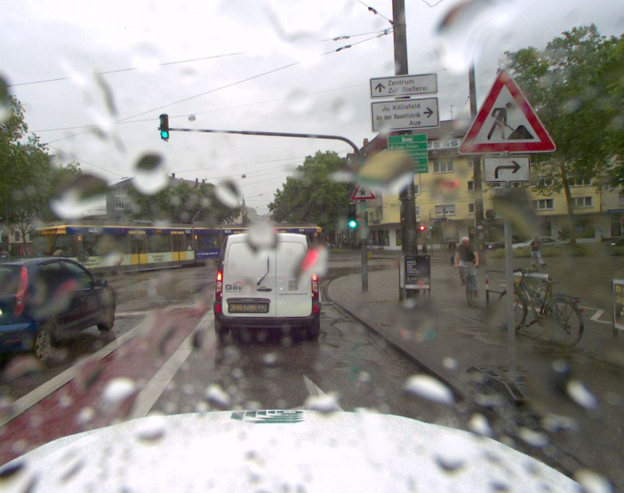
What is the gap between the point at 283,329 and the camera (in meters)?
7.34

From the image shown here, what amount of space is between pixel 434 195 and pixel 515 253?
26094 millimetres

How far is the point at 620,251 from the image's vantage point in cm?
3352

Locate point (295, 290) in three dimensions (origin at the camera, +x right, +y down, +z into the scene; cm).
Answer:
(-30, 69, 695)

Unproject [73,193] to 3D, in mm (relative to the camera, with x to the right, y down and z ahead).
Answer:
(-40805, -8860, 70853)

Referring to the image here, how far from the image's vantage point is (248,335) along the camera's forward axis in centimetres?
682

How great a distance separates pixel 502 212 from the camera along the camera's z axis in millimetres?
55124

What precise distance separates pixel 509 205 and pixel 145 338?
56.0 m

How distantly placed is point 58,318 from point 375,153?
8803 mm

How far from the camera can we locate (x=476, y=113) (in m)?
4.02

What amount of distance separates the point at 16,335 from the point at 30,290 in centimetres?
60

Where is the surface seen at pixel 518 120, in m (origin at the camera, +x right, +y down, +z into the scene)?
(1.76, -1.08, 4.05)

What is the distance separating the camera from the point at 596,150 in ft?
110

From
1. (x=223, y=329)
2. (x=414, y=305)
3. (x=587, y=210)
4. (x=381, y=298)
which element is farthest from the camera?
(x=587, y=210)

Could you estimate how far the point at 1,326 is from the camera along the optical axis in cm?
515

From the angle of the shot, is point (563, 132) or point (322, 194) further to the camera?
point (322, 194)

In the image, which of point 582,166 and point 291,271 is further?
point 582,166

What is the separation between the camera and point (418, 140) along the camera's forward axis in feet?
38.5

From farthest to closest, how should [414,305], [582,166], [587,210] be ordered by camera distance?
[587,210] → [582,166] → [414,305]

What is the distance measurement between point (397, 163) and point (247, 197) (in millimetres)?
6029

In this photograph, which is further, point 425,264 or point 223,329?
point 425,264

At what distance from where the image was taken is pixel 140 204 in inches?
2896

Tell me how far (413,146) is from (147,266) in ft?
69.7
